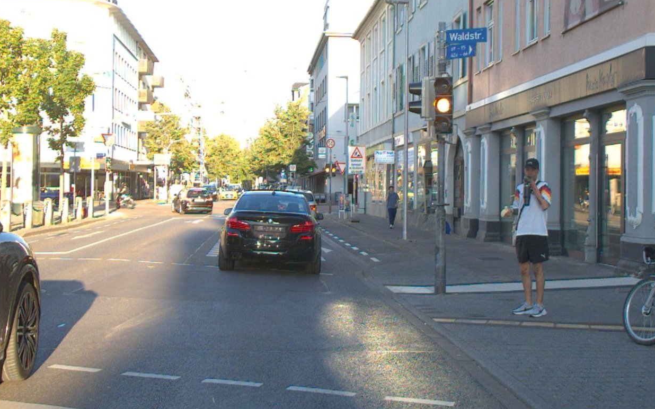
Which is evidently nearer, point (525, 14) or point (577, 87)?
point (577, 87)

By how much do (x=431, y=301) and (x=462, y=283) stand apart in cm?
257

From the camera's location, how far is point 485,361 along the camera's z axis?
25.0 feet

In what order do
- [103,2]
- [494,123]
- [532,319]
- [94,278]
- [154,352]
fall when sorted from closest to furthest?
[154,352] < [532,319] < [94,278] < [494,123] < [103,2]

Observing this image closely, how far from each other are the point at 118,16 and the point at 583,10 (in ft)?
213

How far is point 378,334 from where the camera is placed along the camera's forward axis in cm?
876

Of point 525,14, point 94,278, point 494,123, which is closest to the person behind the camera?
point 94,278

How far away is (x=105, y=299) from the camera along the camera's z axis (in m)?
11.2

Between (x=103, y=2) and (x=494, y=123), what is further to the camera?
(x=103, y=2)

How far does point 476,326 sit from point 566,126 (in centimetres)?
1103

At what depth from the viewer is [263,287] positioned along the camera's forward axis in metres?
12.9

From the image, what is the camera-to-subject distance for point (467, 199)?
2700 cm

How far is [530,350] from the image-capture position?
8.06 m

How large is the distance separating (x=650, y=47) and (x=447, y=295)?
5.78 metres

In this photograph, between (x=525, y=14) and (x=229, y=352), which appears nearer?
(x=229, y=352)

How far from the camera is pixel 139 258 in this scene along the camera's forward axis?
17359 millimetres

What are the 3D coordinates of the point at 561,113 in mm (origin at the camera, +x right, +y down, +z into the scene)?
(5180, -1923, 19187)

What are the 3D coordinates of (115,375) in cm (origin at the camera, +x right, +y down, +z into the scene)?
(-162, 125, 652)

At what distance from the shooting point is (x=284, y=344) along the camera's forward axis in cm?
814

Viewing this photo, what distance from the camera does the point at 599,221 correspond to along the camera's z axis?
56.9 feet

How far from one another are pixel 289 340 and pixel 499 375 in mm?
2249

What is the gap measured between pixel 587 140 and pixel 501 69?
5.78 meters

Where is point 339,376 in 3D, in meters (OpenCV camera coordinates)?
(0.09, 1.31, 6.87)
